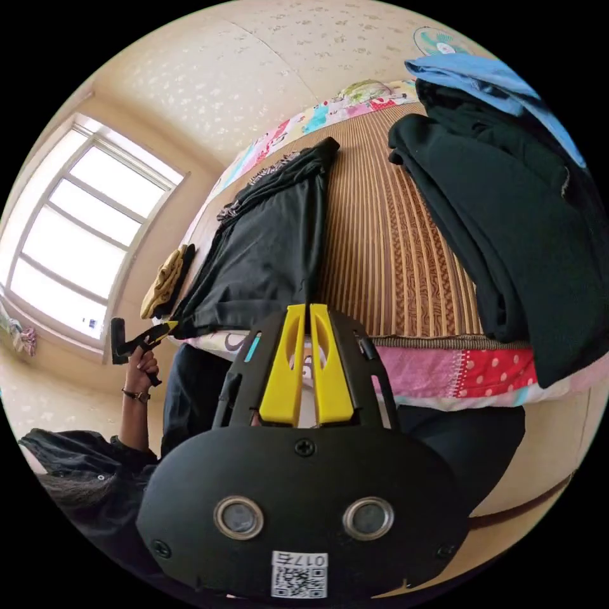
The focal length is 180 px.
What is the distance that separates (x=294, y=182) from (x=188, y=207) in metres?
1.75

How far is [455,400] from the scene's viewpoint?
14.8 centimetres

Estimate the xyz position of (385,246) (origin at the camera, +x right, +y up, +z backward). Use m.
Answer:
(0.113, 0.092, -0.228)

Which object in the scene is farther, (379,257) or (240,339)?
(240,339)

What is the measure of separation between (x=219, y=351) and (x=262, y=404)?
356 mm

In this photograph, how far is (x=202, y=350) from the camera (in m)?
0.51

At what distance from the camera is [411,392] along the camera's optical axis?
177 millimetres

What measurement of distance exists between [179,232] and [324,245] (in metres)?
1.80

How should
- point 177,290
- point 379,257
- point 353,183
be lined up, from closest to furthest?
1. point 379,257
2. point 353,183
3. point 177,290

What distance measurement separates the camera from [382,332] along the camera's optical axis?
195mm

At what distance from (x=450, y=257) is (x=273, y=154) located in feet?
3.14

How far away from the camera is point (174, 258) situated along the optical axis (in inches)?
27.38

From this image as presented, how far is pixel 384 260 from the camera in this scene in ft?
0.73

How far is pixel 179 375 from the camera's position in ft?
1.50

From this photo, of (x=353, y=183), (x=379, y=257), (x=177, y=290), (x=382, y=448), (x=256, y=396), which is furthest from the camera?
(x=177, y=290)

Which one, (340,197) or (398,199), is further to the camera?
(340,197)

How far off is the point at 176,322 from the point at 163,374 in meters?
1.40

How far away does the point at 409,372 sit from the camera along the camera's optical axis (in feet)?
0.57

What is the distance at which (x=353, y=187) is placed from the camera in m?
0.31

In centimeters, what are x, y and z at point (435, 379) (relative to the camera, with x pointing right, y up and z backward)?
(14.6, -7.6, -16.0)

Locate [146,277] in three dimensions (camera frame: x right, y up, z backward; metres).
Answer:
(-1.436, 0.306, -1.210)

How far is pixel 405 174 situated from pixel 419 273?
229 mm

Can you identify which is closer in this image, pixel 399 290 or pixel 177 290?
pixel 399 290
